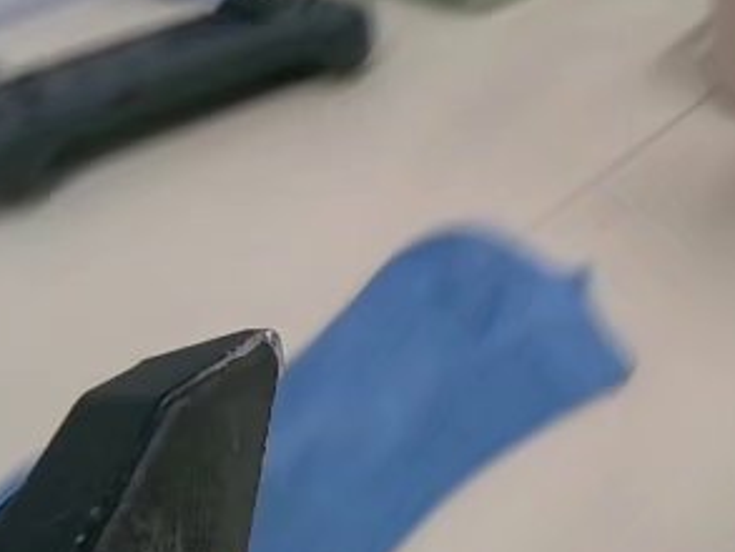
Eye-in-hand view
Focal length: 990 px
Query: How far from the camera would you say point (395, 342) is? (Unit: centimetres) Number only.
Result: 34.8
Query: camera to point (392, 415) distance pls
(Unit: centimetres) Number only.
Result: 32.2
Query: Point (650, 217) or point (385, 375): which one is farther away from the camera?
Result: point (650, 217)
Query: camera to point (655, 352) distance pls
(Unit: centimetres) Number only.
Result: 32.9
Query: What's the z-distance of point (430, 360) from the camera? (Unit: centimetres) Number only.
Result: 34.0
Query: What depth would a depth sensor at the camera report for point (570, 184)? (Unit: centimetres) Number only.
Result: 42.3
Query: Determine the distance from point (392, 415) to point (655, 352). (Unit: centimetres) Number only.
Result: 9.2
